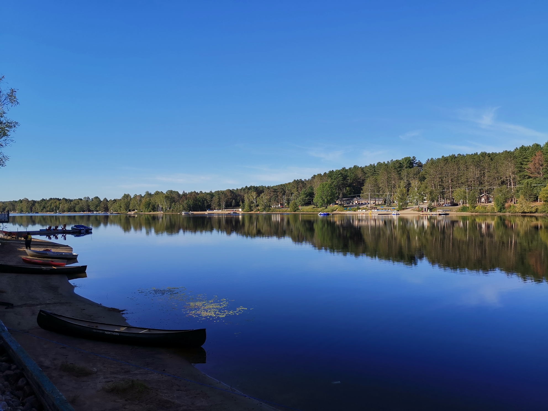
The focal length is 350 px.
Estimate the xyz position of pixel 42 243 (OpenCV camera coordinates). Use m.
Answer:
(-34.07, 5.60, 51.31)

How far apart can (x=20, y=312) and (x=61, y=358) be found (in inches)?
300

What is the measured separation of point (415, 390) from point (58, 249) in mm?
47498

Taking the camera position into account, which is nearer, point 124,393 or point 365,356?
point 124,393

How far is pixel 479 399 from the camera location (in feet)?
34.4

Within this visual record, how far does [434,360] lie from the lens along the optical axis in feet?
43.2

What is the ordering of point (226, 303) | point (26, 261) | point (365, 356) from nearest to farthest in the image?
point (365, 356), point (226, 303), point (26, 261)

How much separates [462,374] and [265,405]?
278 inches

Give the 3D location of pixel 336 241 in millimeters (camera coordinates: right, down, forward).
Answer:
(9926, 5675, 55219)

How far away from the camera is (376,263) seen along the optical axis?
115 ft

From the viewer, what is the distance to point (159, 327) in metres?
16.8

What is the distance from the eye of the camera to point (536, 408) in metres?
9.99

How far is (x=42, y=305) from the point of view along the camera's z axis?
19359 millimetres

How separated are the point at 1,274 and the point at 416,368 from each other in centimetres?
2975

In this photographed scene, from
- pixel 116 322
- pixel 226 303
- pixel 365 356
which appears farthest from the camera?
pixel 226 303

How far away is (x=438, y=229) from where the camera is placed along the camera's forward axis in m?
69.9

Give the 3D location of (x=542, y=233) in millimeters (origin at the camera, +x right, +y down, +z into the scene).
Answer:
(42787, 4510, 55438)

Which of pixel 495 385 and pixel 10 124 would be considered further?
pixel 10 124

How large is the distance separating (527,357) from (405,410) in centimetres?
677

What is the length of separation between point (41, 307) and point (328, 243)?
40.0 m

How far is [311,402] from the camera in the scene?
1031cm

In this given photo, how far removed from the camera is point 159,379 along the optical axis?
11117 mm

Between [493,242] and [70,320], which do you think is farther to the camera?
[493,242]
